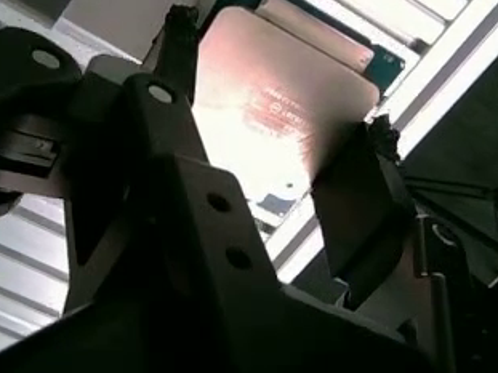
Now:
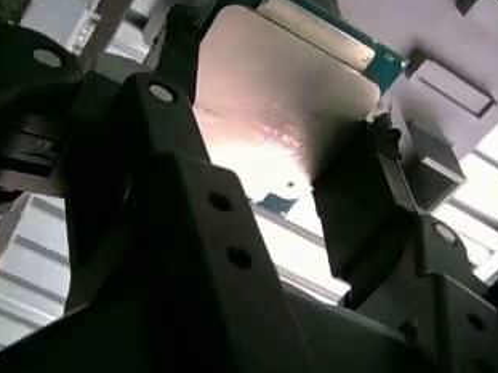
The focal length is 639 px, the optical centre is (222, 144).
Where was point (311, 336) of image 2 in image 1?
on the gripper
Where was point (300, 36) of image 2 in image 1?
moved
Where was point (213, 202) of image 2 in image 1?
on the gripper
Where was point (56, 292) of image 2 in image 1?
out of view
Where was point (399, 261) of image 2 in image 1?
on the gripper
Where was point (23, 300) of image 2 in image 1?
out of view
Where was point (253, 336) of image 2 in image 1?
on the gripper
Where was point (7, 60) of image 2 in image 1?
on the gripper
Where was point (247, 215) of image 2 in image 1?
on the gripper
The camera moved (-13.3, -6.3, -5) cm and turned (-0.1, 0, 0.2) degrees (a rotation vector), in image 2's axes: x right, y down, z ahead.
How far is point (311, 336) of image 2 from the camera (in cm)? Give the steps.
Same point in image 1: it moves with the camera, so can't triangulate
Estimated depth ≈ 8.1 cm
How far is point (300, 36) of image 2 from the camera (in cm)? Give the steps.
Same point in image 1: it moved, so can't triangulate
Estimated depth ≈ 14.1 cm
